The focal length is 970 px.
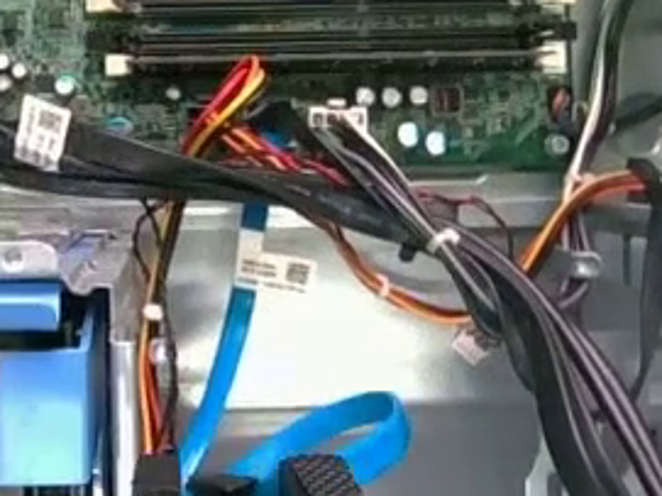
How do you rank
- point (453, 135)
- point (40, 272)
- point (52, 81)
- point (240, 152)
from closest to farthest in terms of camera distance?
point (40, 272) < point (240, 152) < point (52, 81) < point (453, 135)

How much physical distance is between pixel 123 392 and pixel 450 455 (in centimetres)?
19.1

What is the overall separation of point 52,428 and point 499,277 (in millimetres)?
136

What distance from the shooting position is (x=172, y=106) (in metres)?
0.320

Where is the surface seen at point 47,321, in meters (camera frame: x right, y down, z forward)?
(-0.054, 0.014, 0.182)

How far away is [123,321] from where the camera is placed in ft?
0.680

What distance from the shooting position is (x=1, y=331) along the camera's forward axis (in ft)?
0.621

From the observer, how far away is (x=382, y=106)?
328 mm

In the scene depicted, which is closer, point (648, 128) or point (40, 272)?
point (40, 272)

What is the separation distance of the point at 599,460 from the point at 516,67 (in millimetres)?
142

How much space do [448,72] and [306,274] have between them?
9.1 centimetres

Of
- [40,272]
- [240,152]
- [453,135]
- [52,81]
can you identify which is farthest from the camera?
[453,135]

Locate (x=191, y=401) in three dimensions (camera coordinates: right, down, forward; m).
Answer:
(-0.049, 0.053, 0.344)

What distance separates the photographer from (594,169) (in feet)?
1.151

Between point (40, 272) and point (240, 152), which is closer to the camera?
point (40, 272)

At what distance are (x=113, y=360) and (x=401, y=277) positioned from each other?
0.550 ft

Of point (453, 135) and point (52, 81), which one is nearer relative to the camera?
point (52, 81)

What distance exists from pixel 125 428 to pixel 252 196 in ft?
0.284

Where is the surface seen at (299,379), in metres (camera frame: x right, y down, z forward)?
(-0.012, 0.046, 0.354)

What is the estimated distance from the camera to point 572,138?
34.1 centimetres

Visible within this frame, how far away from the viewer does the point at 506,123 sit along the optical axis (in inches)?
13.40

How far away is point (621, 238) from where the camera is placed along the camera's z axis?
1.007 feet

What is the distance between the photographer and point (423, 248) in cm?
28.1
